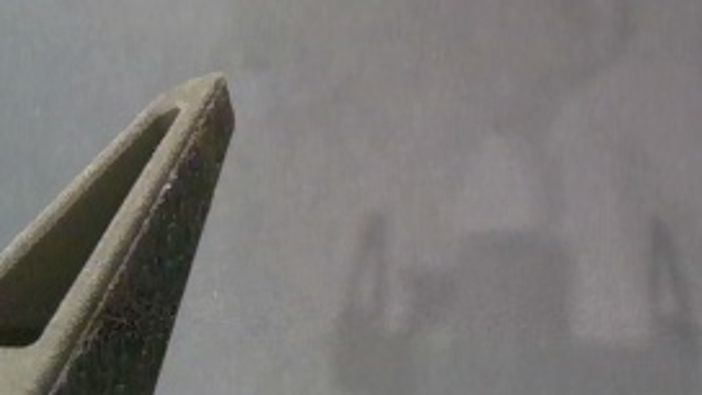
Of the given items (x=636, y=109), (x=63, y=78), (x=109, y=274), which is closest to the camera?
(x=109, y=274)

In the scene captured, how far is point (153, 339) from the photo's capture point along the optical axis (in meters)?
0.10

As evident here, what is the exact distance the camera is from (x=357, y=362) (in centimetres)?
32.9

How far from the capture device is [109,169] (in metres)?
0.10

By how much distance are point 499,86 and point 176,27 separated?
0.13 metres

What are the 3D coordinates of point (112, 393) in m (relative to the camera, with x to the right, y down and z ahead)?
(-0.023, 0.020, 0.091)

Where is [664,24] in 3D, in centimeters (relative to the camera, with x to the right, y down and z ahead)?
(12.3, -6.8, 31.1)

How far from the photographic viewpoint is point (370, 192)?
1.079ft

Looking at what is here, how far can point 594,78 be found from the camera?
0.32 m

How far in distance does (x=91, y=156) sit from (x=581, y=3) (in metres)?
0.20

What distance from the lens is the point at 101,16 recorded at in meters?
0.34

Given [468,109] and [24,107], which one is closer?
[468,109]

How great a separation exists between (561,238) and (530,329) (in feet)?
0.12

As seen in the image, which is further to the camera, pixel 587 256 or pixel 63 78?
pixel 63 78

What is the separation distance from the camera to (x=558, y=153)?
1.042ft

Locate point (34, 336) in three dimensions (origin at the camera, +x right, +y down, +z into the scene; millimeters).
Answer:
(-30, 13, 90)

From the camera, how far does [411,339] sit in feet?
1.07

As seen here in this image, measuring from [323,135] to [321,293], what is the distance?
0.199ft

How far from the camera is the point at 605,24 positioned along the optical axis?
0.31 meters

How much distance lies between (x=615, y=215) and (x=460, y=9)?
0.10 meters

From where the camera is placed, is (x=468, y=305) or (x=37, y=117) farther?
(x=37, y=117)

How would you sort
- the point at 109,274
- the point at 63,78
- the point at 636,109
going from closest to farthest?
the point at 109,274 < the point at 636,109 < the point at 63,78
